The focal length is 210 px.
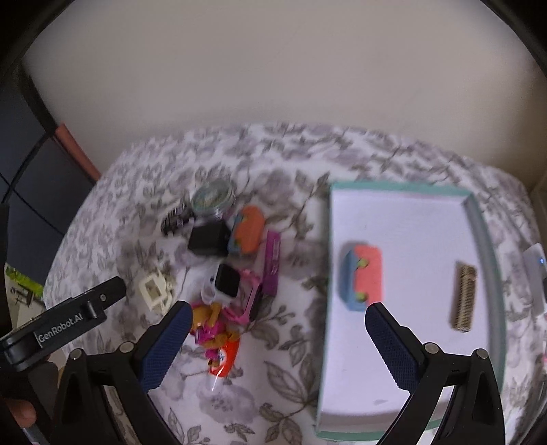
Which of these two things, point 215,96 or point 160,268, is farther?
point 215,96

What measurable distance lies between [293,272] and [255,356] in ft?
0.350

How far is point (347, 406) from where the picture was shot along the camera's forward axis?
0.156 m

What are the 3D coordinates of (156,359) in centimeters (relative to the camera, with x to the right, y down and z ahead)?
(-4.8, 4.7, 6.4)

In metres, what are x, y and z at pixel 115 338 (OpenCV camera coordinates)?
(-0.266, 0.160, 0.242)

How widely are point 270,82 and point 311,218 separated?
1.006 ft

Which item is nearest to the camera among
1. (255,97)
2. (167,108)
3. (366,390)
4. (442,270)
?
(366,390)

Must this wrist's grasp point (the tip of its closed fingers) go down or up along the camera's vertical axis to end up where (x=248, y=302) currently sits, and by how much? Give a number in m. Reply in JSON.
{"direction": "down", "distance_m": 0.030}

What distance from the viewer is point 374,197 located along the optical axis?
0.262 meters

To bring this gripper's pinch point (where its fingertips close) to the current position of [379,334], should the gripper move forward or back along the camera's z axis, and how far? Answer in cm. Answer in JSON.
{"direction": "back", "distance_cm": 4.4}

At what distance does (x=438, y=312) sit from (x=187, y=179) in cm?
46.4

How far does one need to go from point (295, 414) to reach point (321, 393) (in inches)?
1.85

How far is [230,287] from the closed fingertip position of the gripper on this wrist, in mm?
106

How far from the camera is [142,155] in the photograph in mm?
521

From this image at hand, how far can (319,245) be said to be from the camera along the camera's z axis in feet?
0.832

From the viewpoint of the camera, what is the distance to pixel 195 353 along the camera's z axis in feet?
0.712

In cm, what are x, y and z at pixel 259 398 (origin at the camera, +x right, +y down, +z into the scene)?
(-1.9, 16.8, 18.0)

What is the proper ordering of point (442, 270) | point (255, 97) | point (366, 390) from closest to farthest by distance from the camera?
point (366, 390)
point (442, 270)
point (255, 97)

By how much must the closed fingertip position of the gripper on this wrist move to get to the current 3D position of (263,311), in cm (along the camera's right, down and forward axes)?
(-1.7, 4.3, 10.0)

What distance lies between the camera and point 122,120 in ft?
1.796

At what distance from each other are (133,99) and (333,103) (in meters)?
0.635

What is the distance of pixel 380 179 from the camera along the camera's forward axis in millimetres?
281

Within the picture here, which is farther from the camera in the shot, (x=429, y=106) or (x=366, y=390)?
(x=429, y=106)

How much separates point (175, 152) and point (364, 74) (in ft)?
1.527

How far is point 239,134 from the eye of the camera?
418 mm

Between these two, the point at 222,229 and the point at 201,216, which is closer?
the point at 222,229

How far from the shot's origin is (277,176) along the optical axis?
0.323 meters
